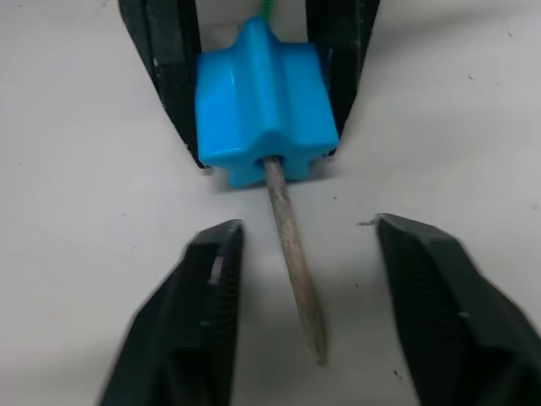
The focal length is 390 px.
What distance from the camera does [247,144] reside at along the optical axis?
85 mm

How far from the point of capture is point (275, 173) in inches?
3.67

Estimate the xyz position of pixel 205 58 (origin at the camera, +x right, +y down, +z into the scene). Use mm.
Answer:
(-16, -36, 96)

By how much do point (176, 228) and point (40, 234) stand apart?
36 millimetres

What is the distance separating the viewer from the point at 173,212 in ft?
0.340

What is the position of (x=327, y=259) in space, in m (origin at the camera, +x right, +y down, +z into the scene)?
(0.014, 0.014, 0.098)

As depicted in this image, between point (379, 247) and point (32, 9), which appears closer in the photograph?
point (379, 247)

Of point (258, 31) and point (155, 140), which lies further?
point (155, 140)

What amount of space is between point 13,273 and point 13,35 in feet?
0.261

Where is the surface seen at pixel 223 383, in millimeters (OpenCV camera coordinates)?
(-8, 32, 70)

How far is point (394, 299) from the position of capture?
0.090 meters

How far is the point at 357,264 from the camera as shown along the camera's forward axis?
0.319 feet

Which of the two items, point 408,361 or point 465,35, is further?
point 465,35

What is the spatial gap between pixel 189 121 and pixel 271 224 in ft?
0.109

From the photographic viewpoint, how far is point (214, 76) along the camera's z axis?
0.093 m

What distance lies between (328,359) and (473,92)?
89mm

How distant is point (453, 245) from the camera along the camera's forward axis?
75mm

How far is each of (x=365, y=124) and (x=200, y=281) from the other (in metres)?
0.069

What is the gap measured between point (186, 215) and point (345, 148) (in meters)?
0.048

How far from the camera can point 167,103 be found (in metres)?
0.094

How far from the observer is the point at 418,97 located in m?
0.114
